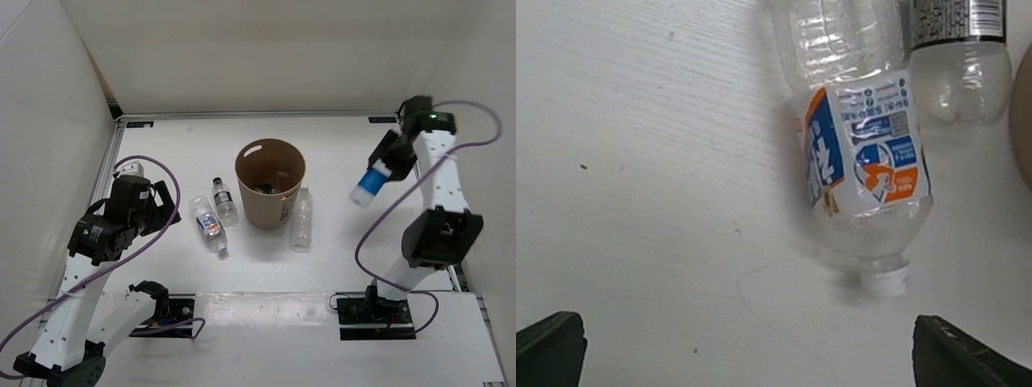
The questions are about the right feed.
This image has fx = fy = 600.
<question>Determine how far the end effector tips are from the white-labelled bottle at [857, 148]. Use metres.</question>
<answer>0.199</answer>
